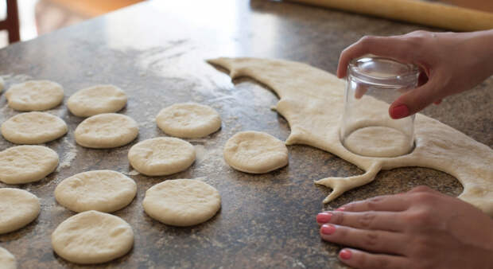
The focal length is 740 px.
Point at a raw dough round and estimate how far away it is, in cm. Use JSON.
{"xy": [92, 238], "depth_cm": 68.8}
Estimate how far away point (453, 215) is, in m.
0.65
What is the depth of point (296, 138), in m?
0.84
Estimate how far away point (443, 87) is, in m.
0.77
